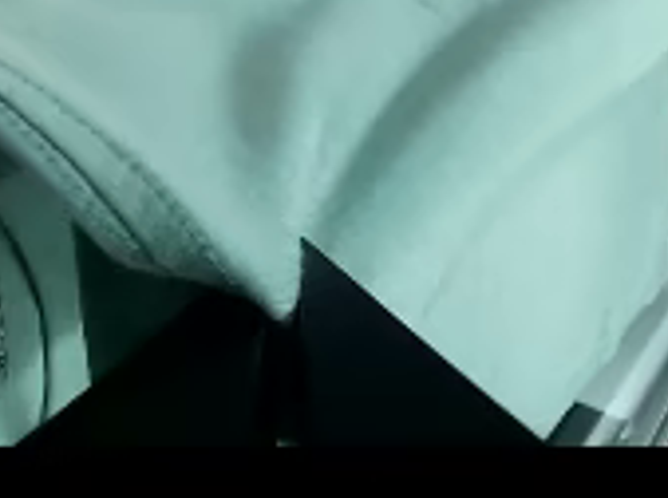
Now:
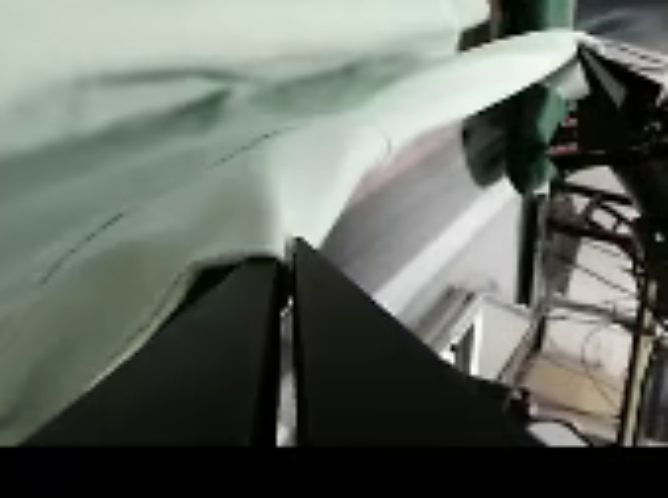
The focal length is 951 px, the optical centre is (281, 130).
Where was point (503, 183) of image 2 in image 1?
out of view
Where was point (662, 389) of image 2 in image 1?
out of view
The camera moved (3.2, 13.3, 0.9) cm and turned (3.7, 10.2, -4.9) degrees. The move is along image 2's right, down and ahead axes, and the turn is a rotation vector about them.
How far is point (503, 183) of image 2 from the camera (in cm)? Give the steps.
Same point in image 1: out of view, so can't triangulate
Estimated depth ~ 102.6 cm
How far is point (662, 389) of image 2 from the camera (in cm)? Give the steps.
Same point in image 1: out of view, so can't triangulate
Estimated depth ~ 313.8 cm
